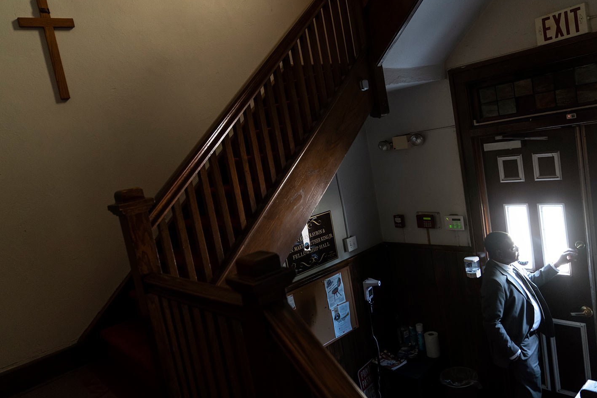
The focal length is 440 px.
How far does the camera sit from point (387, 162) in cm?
488

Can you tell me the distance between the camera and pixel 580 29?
3311 millimetres

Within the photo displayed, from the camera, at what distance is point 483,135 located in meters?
4.08

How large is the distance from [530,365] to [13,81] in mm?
4254

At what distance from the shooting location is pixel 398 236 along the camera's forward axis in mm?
4953

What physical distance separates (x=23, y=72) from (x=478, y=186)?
3.76 m

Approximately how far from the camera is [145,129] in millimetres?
3225

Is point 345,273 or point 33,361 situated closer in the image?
point 33,361

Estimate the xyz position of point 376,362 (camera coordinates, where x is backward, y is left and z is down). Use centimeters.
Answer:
(-462, -82, 172)

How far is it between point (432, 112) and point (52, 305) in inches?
143

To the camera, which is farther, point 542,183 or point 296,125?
point 542,183

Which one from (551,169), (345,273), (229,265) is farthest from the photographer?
(345,273)

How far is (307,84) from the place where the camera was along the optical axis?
2945 mm

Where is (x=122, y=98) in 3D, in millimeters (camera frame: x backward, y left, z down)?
(-3107, 1245, -714)

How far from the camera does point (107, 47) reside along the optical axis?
9.97 ft

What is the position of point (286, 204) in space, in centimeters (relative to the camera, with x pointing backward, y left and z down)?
(-259, 7, 3)

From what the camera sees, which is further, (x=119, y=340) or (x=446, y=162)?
(x=446, y=162)

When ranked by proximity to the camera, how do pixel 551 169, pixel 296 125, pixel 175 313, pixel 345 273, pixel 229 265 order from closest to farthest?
1. pixel 175 313
2. pixel 229 265
3. pixel 296 125
4. pixel 551 169
5. pixel 345 273

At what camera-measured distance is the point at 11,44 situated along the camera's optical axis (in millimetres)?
2626

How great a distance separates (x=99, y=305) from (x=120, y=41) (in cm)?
185

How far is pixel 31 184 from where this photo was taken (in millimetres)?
2677

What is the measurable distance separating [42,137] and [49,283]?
2.99 feet

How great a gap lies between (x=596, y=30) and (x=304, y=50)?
224cm
